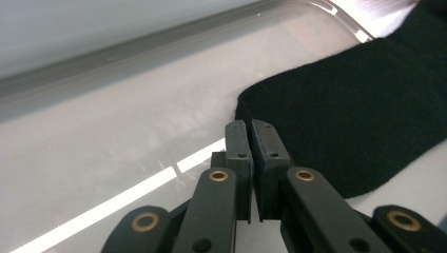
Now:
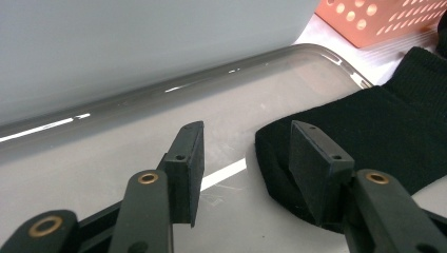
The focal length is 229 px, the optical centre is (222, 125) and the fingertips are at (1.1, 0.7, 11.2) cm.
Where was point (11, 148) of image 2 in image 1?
out of view
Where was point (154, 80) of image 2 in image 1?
[119, 39]
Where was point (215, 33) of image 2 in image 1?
out of view
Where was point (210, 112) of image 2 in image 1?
[182, 77]
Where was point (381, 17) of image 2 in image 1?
out of view
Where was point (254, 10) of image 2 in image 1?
out of view
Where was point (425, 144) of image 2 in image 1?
[432, 101]
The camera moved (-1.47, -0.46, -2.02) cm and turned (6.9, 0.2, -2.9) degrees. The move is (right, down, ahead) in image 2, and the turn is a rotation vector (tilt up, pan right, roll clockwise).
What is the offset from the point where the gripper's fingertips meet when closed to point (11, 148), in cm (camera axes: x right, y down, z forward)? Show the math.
Same point in image 1: out of view, so can't triangulate
Depth ≈ 12.4 cm
Right of the camera ≈ -11.6 cm
Down from the camera ≈ 1.2 cm
Offset = (right, down, depth) − fingertips = (-11.6, 1.2, 12.4) − (1.1, 0.7, 11.2) = (-12.7, 0.5, 1.2) cm
Between the fingers? no
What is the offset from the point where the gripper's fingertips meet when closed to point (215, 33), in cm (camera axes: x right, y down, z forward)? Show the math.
Same point in image 1: out of view, so can't triangulate
Depth ≈ 14.9 cm
Right of the camera = (x − centre x) × depth / focal length = (215 − 222) × 14.9 / 229 = -0.5 cm
Down from the camera = (y − centre y) × depth / focal length = (33 − 125) × 14.9 / 229 = -6.0 cm
Offset = (right, down, depth) − fingertips = (-0.5, -6.0, 14.9) − (1.1, 0.7, 11.2) = (-1.6, -6.7, 3.7) cm
Between the fingers? no
